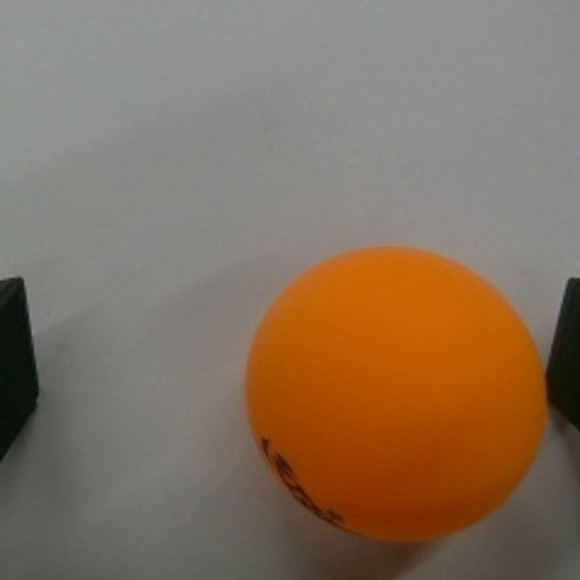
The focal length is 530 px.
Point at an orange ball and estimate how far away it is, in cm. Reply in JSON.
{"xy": [395, 392], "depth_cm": 6.0}
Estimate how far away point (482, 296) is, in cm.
6.7
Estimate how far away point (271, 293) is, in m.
0.105
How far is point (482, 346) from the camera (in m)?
0.063
